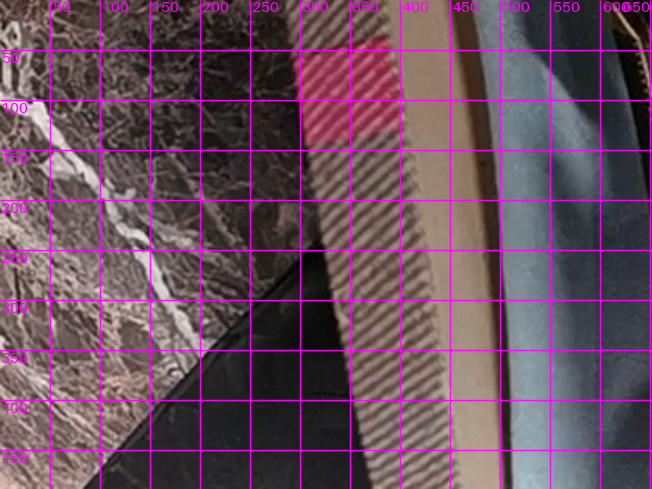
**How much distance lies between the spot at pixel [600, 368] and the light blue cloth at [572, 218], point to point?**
They're about 1 inch apart.

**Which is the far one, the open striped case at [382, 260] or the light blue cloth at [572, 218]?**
It's the light blue cloth.

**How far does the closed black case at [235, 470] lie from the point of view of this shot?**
Roughly 6 inches from the viewpoint.

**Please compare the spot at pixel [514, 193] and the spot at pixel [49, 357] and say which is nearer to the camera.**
That would be the spot at pixel [514, 193].

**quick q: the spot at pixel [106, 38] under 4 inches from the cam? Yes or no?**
No.

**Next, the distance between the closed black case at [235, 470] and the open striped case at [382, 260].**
Best guess: 4 inches.

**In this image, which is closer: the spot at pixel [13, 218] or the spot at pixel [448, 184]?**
The spot at pixel [448, 184] is in front.

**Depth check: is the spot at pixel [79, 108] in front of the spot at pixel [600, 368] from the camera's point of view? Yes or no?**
No.

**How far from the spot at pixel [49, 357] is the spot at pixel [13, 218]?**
2 inches

